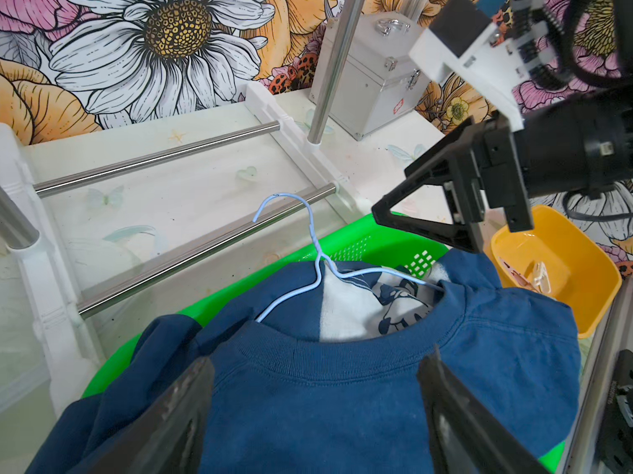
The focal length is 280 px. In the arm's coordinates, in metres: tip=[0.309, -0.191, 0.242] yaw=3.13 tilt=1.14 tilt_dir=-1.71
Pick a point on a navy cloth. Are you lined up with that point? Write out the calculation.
Navy cloth: at (316, 406)
Where the gripper would land if lowered vertically: (272, 409)
Offset right in the picture ≈ 0.028 m
Offset up in the picture ≈ 0.002 m
Picture right, in the arm's axes = (cos(yaw), sin(yaw)) = (cos(3.13), sin(3.13)) = (-1.000, 0.012)
Picture up, in the arm's axes = (-sin(yaw), cos(yaw)) = (-0.012, -1.000)
Move = offset right × picture right + offset up × picture up = 0.028 × (-1.000, 0.012) + 0.002 × (-0.012, -1.000) = (-0.028, -0.002) m
Goal = tip + move = (0.309, -0.191) + (-0.028, -0.002) = (0.281, -0.193) m
Distance to move = √((-0.028)² + (-0.002)²) = 0.028 m
Lined up (within 0.02 m)? 0.028 ≥ 0.02, so no
